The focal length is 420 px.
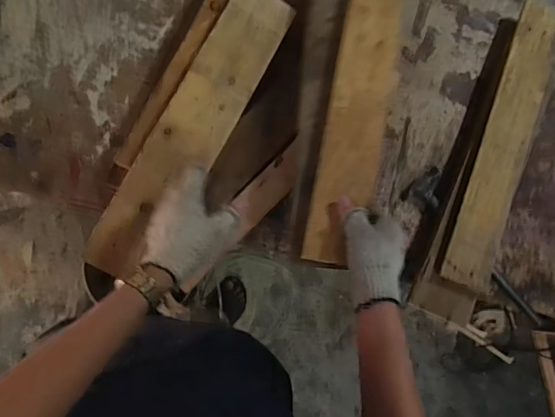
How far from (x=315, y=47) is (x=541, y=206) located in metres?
0.448

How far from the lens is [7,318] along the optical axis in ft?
4.093

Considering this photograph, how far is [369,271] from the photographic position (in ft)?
1.562

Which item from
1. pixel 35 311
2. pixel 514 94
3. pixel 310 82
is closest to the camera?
pixel 310 82

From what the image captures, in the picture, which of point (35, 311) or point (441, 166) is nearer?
point (441, 166)

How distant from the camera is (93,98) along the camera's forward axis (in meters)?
0.649

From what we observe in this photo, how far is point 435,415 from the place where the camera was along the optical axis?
4.189 feet

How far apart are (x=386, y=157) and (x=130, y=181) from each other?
0.399m

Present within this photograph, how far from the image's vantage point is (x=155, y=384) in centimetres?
41.0

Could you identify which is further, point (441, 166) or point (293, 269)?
point (293, 269)

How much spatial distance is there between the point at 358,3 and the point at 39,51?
1.578 ft

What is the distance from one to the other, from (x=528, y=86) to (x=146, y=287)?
2.145 ft

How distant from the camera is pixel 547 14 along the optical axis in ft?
2.381

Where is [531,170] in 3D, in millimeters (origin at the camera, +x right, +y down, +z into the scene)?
(419, -61, 713)

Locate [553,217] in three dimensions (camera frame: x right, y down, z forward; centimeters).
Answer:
(45.1, 1.7, 70.3)

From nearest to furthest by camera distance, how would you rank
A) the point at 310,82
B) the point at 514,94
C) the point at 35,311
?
the point at 310,82, the point at 514,94, the point at 35,311

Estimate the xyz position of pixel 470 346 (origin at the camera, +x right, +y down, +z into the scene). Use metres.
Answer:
(0.606, 0.435, 1.320)

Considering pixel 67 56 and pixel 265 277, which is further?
pixel 265 277

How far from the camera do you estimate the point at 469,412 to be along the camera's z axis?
1.314 m

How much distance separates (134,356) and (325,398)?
3.202ft

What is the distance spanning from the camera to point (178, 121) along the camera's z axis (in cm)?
61.5

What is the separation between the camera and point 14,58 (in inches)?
25.13

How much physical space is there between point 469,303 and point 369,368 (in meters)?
0.253
